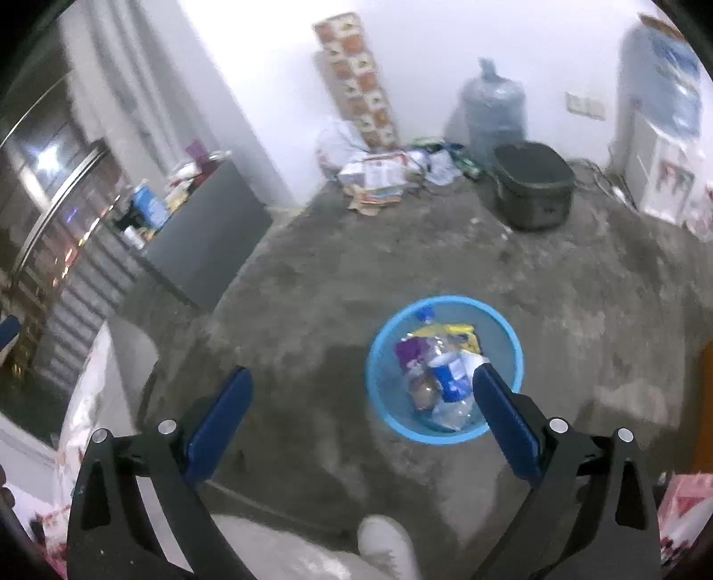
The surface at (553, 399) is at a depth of 18 inches.
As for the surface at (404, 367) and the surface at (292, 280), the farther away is the surface at (292, 280).
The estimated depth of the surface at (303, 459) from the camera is 23 inches.
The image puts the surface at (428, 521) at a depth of 16 inches.
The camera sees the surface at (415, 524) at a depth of 16 inches.
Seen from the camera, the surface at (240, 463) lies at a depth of 24 inches.
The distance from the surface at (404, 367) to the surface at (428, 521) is 14 inches.
